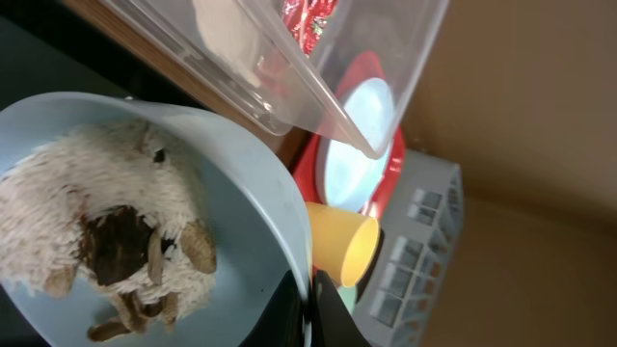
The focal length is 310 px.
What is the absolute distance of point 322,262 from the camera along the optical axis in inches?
11.82

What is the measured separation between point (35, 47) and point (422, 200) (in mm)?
555

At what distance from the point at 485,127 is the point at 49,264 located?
746 mm

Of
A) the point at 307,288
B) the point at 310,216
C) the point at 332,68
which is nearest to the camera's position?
the point at 307,288

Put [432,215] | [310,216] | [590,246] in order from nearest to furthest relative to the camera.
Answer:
[310,216] < [432,215] < [590,246]

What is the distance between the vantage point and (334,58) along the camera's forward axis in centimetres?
29.9

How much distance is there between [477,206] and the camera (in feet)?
3.311

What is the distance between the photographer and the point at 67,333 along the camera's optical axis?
11.3 cm

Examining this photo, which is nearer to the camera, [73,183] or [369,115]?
[73,183]

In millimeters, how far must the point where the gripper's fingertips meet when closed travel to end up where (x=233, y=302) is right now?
53

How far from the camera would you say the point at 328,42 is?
0.295 meters

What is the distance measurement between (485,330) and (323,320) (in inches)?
42.06

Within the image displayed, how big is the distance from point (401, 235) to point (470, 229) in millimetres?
554

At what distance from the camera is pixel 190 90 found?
0.681 ft

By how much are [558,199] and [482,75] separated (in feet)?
1.635

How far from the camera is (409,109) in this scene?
0.569 m

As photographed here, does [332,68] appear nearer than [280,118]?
No

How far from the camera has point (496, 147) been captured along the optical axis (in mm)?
724

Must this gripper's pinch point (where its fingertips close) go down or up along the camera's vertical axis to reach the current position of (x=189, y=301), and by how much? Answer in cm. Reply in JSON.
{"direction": "down", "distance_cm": 1.9}

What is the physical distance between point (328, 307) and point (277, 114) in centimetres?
22.4

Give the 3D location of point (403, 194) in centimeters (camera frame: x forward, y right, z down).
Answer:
(58.8, 17.7, 3.7)

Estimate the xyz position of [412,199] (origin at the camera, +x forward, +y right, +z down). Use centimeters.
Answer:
(57.9, 19.1, 4.5)

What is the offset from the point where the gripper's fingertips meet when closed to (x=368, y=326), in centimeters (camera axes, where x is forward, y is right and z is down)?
(44.7, 10.5, 23.1)

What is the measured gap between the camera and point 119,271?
116 millimetres

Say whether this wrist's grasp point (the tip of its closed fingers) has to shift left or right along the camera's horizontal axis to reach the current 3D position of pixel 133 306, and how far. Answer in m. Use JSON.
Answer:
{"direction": "left", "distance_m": 0.067}

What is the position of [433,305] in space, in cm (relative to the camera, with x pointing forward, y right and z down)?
(95.6, 38.2, 40.2)

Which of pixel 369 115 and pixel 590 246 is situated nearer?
pixel 369 115
